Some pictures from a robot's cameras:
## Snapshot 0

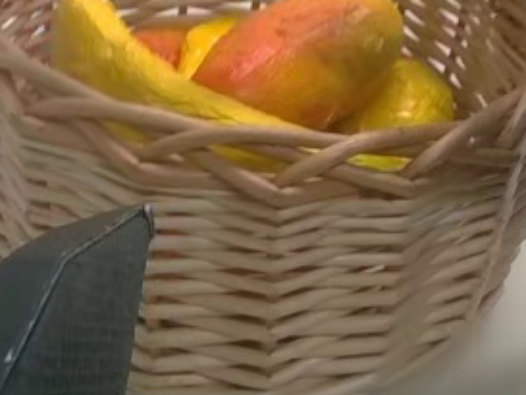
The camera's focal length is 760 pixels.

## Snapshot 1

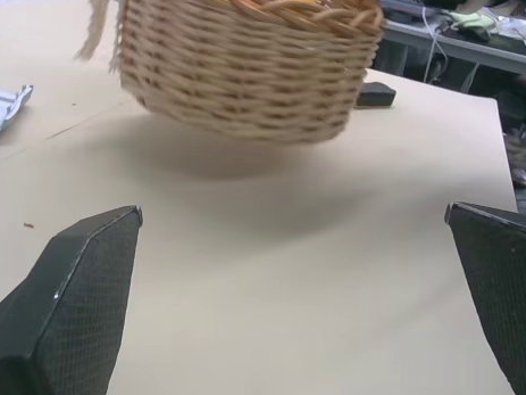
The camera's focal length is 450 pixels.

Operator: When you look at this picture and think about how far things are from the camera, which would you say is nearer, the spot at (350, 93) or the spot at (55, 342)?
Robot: spot at (55, 342)
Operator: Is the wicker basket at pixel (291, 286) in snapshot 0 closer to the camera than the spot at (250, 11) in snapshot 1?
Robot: yes
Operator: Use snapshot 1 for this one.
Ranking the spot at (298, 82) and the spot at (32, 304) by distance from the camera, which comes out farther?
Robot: spot at (298, 82)
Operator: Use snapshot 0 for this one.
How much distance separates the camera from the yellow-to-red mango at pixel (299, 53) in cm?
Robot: 25.1
